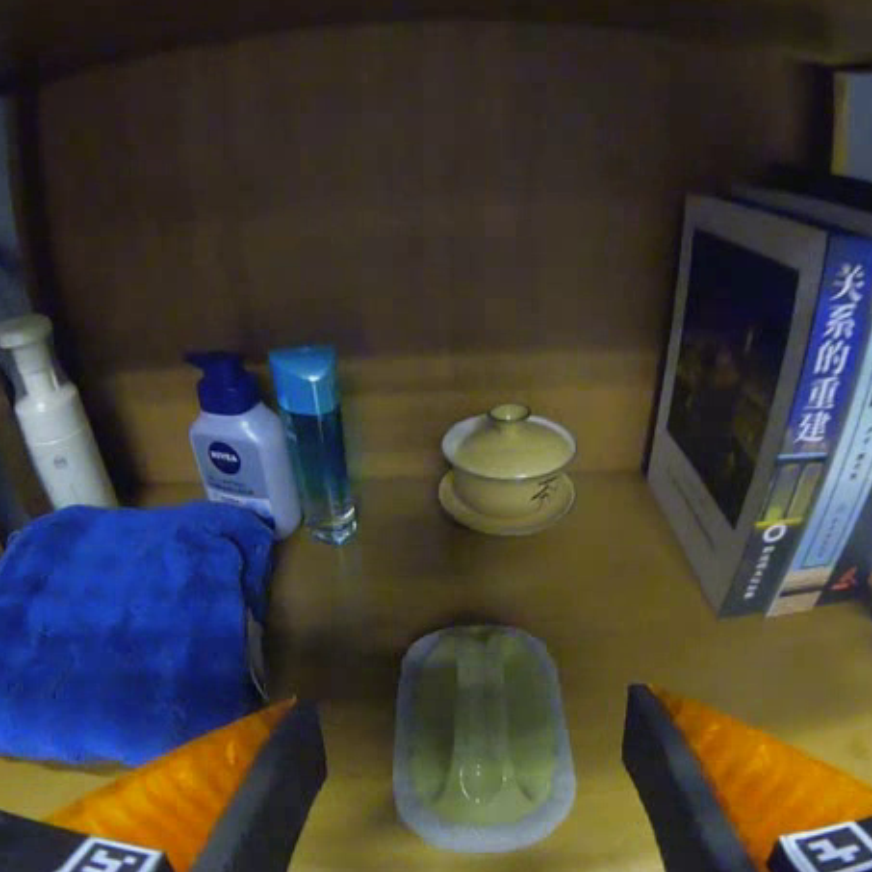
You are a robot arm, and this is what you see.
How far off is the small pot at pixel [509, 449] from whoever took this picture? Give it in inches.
approx. 15.3in
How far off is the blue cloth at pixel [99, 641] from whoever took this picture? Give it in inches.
approx. 9.7in
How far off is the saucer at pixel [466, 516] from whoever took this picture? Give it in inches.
approx. 16.3in
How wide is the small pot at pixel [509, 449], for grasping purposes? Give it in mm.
approx. 81mm
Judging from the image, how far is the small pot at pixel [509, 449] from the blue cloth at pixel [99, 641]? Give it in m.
approx. 0.265m
